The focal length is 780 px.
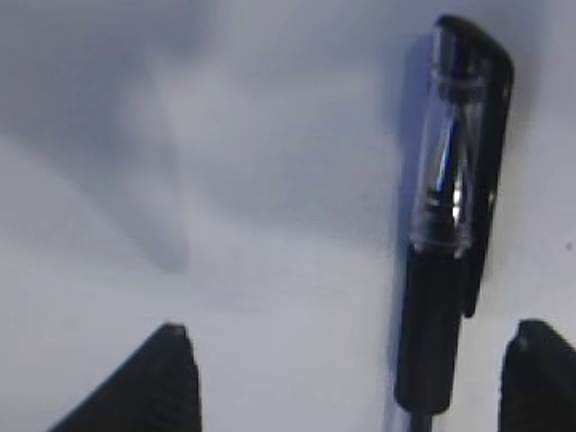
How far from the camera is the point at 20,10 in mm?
128

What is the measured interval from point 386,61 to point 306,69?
0.013 meters

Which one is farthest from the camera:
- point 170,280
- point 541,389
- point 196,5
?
point 170,280

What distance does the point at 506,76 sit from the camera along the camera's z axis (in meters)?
0.118

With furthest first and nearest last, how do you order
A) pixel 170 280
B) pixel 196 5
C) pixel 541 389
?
pixel 170 280 → pixel 196 5 → pixel 541 389

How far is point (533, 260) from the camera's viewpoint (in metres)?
0.134

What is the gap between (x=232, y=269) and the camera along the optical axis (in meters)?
0.142

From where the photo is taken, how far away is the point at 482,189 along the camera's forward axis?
0.125 meters

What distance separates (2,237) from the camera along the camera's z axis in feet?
0.475

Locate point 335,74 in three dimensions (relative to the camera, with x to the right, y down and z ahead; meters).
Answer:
(0.008, -0.023, 0.125)

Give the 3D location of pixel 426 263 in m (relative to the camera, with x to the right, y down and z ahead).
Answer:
(0.023, 0.008, 0.131)

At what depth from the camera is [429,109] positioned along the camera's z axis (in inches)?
4.83

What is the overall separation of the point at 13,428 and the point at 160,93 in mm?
76

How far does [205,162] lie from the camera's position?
13.4cm

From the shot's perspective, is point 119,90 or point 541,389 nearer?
point 541,389

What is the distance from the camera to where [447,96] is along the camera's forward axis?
0.393ft

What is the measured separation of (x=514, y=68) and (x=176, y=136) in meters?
0.056

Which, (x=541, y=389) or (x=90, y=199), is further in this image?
(x=90, y=199)

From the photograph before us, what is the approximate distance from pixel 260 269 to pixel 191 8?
0.153 feet

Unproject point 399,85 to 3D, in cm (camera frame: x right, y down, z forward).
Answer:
(1.8, -2.1, 12.5)

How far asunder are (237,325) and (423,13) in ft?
0.215

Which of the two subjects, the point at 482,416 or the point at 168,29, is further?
the point at 482,416

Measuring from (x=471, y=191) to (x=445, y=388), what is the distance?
37 mm
